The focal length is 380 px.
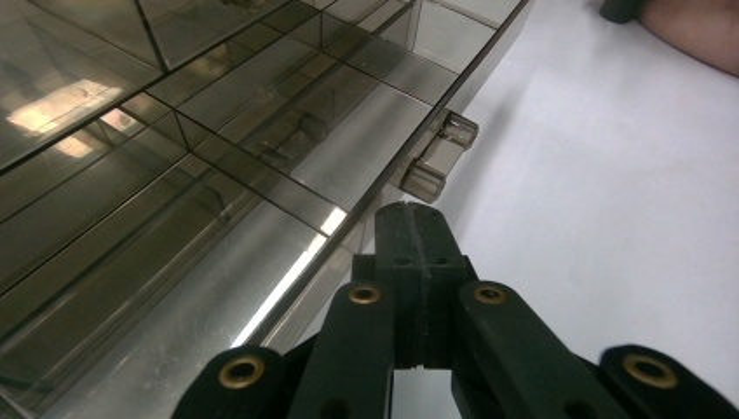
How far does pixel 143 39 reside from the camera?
85mm

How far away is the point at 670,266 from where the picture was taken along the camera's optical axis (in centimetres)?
16.3

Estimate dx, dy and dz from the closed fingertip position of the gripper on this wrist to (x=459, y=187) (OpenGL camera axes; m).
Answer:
(0.032, 0.018, -0.061)

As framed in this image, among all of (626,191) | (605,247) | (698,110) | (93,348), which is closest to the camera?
(93,348)

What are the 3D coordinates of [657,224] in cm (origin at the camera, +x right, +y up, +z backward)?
(13.5, -0.7, -17.5)

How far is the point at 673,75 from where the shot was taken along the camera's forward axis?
0.809 ft

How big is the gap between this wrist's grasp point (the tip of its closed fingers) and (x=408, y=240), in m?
0.024

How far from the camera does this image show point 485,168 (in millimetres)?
183

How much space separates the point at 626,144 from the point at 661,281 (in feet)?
0.269

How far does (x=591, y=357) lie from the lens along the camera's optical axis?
0.137 m

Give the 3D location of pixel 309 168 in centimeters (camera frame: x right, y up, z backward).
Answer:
(-2.7, 1.9, -17.1)

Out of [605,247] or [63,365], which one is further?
[605,247]

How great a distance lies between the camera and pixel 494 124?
201 millimetres

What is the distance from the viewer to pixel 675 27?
261 mm

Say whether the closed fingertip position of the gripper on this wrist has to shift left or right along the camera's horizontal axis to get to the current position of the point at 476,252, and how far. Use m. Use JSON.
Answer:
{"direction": "right", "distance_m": 0.035}

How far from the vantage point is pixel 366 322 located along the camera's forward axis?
6.5 cm

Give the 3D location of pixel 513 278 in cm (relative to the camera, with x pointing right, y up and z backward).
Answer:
(5.8, -2.8, -15.2)

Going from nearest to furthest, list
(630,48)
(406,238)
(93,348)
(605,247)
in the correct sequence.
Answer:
1. (406,238)
2. (93,348)
3. (605,247)
4. (630,48)

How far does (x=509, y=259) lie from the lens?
15.6 cm

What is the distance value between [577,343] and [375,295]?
10.7 cm

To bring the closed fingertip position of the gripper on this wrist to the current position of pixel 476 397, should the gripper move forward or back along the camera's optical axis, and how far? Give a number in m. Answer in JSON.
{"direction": "back", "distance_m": 0.046}

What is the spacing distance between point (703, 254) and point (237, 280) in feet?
0.658

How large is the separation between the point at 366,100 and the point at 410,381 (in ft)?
0.452

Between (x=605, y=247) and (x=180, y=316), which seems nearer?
(x=180, y=316)

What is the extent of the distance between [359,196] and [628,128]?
162mm

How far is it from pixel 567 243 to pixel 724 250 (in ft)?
0.249

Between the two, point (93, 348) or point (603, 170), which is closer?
point (93, 348)
